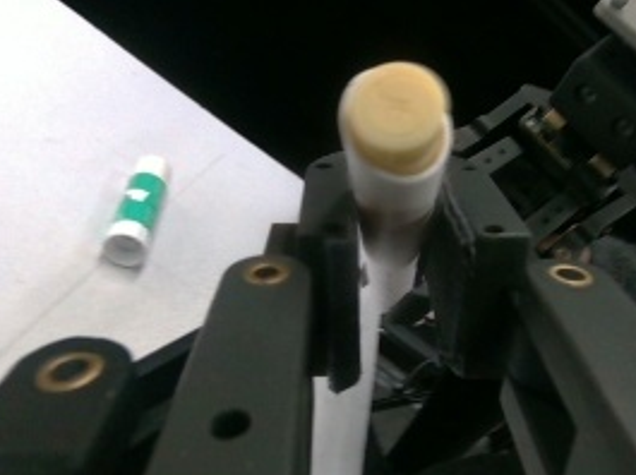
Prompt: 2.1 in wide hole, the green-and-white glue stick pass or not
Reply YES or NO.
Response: YES

